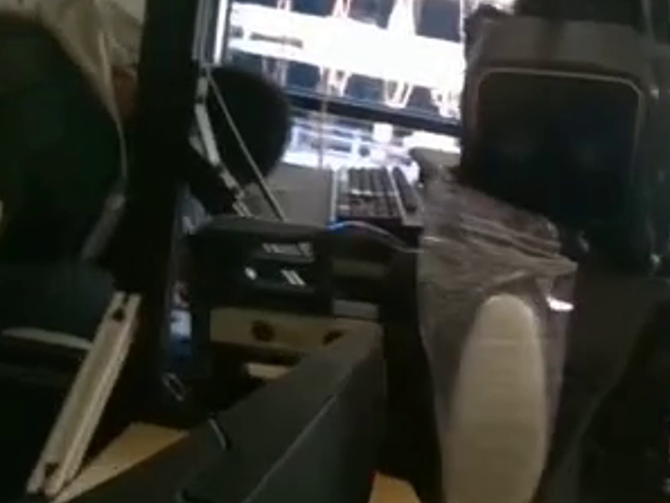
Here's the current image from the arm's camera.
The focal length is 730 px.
Q: What is the true 3D distance from the spot at [402, 12] to the spot at [382, 488], in m? Number only.
A: 3.039
Q: Is the spot at [118, 77] at less than 0.5 m from the camera? (yes/no)
A: no
Q: Are the camera and the spot at [402, 12] separated by more than 2 m? (yes/no)
A: yes
Q: between the spot at [267, 402] and the spot at [517, 168] which is further from camera
A: spot at [517, 168]
